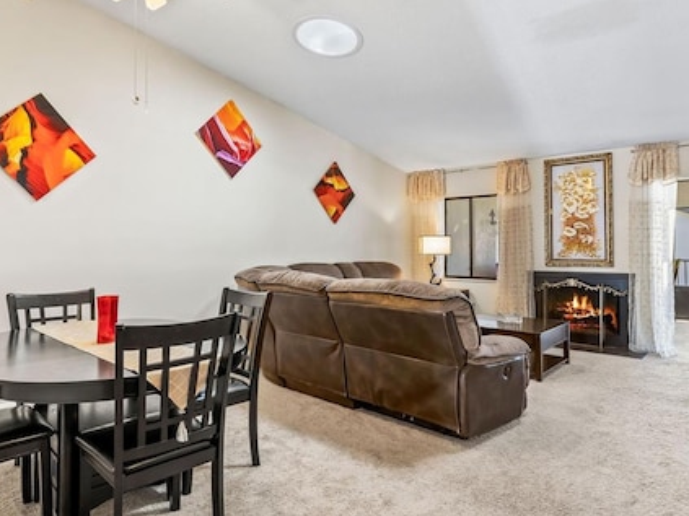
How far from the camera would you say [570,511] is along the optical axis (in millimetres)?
2217

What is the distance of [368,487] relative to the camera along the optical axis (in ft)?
8.02

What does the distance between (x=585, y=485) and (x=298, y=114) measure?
462 cm

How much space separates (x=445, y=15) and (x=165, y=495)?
350 centimetres

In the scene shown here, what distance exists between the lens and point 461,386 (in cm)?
287

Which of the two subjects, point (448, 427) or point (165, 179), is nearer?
point (448, 427)

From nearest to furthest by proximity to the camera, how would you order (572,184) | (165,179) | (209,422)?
(209,422) → (165,179) → (572,184)

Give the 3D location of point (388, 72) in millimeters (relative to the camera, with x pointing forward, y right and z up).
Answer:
(4432, 407, 1728)

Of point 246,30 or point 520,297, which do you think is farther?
point 520,297

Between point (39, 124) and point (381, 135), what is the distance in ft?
12.2

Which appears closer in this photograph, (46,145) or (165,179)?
(46,145)

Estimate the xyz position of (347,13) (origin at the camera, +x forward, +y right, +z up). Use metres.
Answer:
(3.64, 0.02, 1.88)

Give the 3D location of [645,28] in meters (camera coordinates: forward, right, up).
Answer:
(3.36, 2.11, 1.61)

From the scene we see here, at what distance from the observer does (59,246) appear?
12.4 ft

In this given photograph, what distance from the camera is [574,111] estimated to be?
4.74 meters

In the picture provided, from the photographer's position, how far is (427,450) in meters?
2.86

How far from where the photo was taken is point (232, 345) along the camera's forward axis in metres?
1.95

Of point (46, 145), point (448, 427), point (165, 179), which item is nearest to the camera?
point (448, 427)

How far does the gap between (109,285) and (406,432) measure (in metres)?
2.69

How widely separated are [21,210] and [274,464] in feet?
8.77

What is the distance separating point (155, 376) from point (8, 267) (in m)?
2.40

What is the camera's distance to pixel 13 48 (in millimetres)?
3518

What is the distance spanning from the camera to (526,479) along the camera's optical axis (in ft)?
8.26
